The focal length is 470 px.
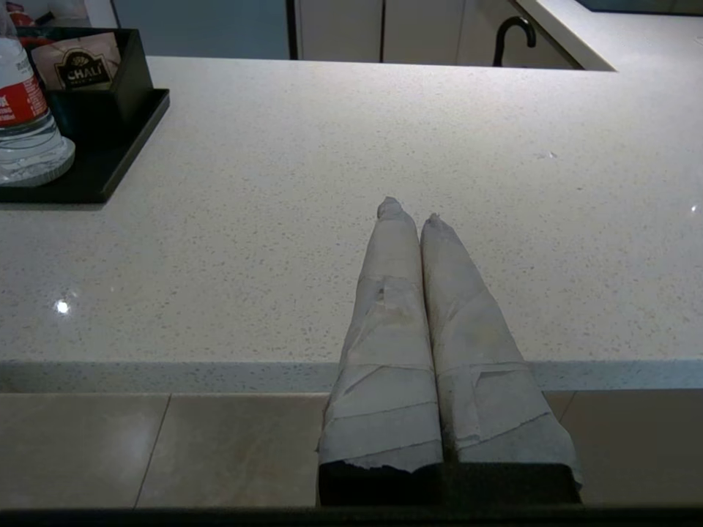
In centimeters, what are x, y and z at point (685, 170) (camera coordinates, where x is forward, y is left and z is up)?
(53.2, -39.6, 11.1)

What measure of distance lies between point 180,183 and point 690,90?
0.771m

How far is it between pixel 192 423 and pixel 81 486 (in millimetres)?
273

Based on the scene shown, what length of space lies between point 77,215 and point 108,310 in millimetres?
140

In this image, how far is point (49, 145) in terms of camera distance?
478mm

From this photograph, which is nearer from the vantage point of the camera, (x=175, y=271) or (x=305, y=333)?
(x=305, y=333)

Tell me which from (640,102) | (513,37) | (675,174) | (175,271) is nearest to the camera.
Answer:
(175,271)

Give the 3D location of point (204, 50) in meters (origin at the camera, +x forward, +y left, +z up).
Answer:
(1.751, 0.533, 0.780)

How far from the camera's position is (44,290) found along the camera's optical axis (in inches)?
15.03

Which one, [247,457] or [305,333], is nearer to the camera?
[305,333]

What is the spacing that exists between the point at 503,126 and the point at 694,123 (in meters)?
0.284

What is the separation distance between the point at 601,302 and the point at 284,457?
1002 mm

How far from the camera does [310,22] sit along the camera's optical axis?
5.766 ft

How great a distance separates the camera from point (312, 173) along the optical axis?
0.514 metres

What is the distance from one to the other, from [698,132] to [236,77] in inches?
25.71

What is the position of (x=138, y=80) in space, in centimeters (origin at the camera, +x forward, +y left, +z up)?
(58.1, 25.5, 22.1)

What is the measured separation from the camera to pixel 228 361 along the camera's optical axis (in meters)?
0.332

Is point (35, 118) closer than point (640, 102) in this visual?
Yes

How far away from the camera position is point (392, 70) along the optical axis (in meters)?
0.744

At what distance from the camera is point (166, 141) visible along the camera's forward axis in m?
0.563

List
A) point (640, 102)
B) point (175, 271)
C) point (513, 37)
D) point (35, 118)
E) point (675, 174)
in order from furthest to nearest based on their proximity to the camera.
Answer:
point (513, 37) > point (640, 102) > point (675, 174) > point (35, 118) > point (175, 271)

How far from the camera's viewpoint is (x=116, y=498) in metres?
1.111

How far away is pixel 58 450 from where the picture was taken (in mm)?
1195
